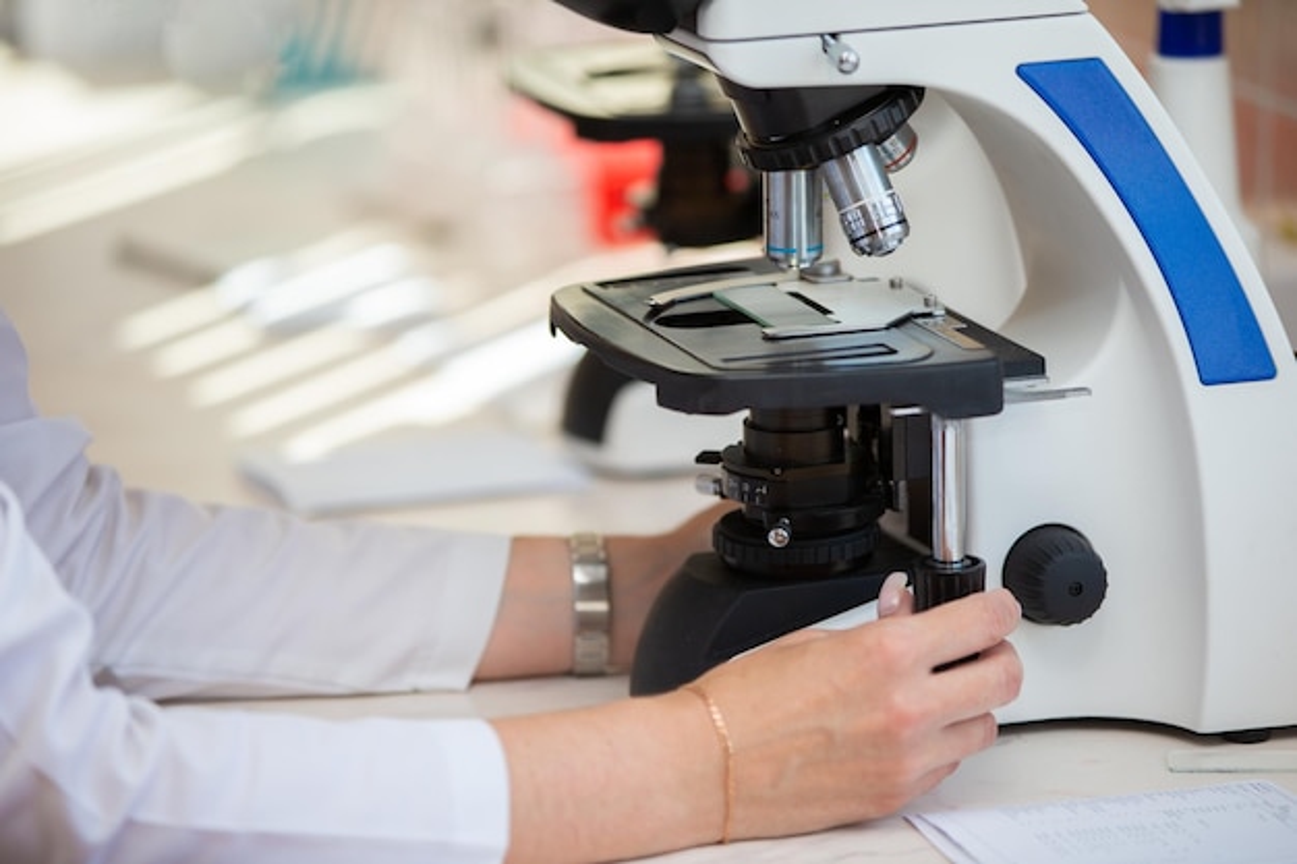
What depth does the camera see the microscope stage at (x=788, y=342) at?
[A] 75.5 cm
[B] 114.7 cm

[B]

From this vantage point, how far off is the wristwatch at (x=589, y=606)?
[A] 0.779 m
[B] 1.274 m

[B]

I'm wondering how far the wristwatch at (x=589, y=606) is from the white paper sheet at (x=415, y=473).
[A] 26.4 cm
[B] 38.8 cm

[A]

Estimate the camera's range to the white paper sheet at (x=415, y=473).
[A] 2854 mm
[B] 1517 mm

[B]

